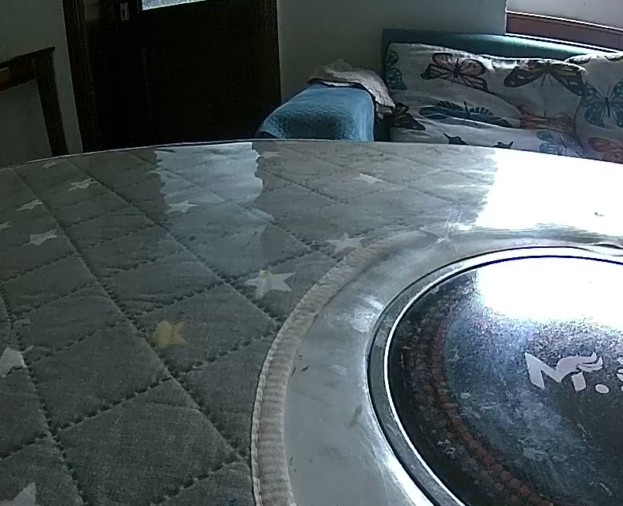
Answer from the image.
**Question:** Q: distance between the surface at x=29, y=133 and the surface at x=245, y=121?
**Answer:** About 0.96 m

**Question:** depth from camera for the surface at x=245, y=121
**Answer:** About 2.33 m

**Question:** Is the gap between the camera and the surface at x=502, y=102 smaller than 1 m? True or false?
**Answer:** False

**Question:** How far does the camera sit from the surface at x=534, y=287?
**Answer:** About 0.28 m

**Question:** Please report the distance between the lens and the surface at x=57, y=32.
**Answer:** About 2.16 m

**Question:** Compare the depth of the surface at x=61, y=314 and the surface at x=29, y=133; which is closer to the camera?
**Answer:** The surface at x=61, y=314

